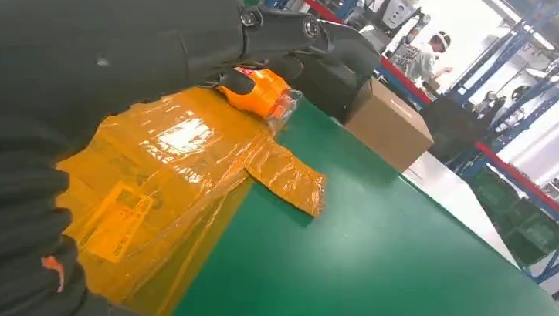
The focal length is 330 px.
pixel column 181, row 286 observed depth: 28.8 centimetres
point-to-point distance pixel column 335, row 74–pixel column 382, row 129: 19.8 centimetres
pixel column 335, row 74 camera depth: 88.3 centimetres
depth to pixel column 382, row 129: 88.2 centimetres
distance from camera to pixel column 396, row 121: 86.7 centimetres
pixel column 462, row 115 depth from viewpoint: 184.4 centimetres
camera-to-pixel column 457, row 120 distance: 185.7 centimetres
